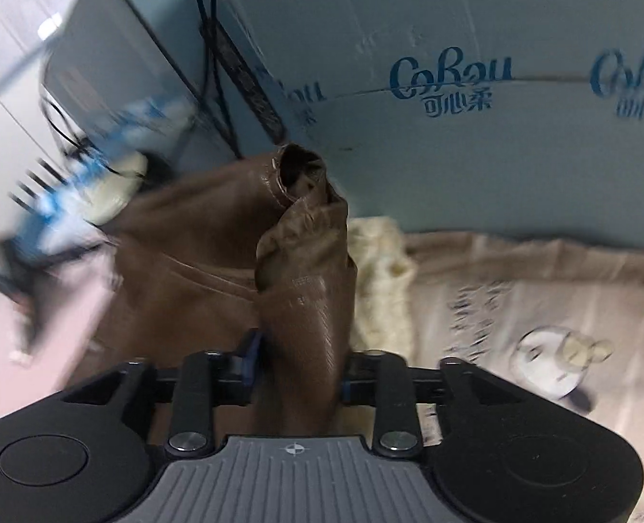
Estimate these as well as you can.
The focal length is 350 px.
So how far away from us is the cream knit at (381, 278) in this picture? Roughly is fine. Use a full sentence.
The range from the camera to the cream knit at (381, 278) is 8 in.
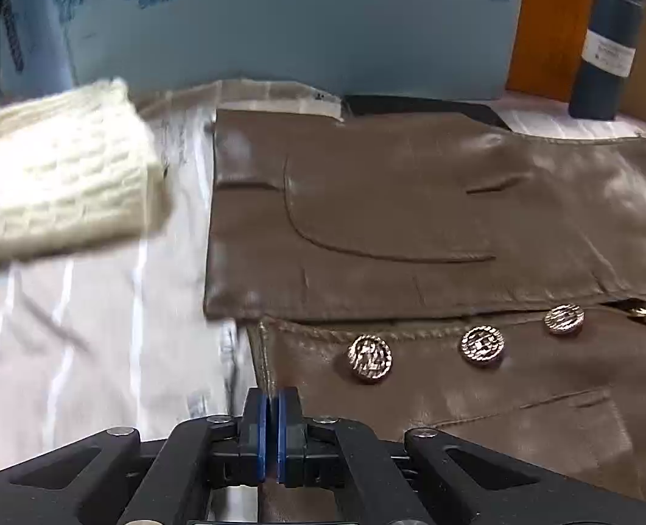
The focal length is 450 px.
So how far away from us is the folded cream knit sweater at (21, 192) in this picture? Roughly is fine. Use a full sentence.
The range from the camera to the folded cream knit sweater at (21, 192) is 10 in.
